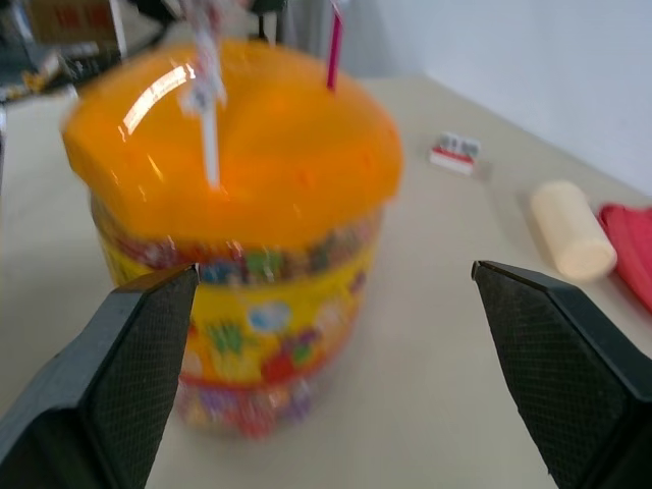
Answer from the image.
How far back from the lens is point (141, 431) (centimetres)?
Maybe 7 centimetres.

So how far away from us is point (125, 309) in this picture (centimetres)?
About 7 centimetres from the camera.

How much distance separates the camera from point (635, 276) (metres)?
The camera is 0.40 metres from point (635, 276).

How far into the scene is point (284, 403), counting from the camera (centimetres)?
23 centimetres from the camera.

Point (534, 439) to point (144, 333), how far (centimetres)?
The distance is about 8 centimetres.

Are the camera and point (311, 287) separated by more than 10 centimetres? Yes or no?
Yes

